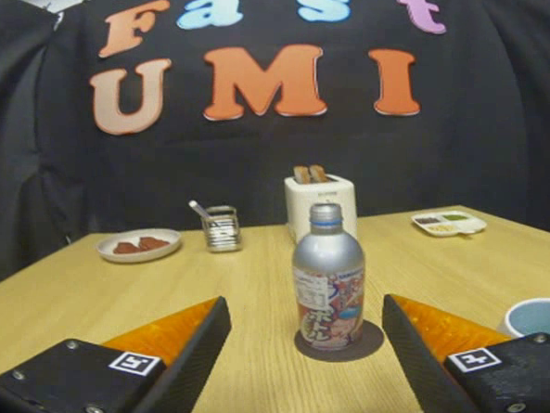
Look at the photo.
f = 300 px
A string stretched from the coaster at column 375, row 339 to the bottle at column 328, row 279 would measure 10.7 centimeters.
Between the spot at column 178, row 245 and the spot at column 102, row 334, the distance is 33.0 centimeters.
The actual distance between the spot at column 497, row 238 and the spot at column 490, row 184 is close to 38.1 centimeters.
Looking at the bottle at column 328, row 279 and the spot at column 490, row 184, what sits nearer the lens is the bottle at column 328, row 279.
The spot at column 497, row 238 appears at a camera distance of 46.4 centimeters.
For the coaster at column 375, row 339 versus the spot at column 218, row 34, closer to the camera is the coaster at column 375, row 339.
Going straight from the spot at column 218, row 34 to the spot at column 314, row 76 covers 29.3 centimeters.
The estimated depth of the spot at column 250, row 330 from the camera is 30.2 centimeters.
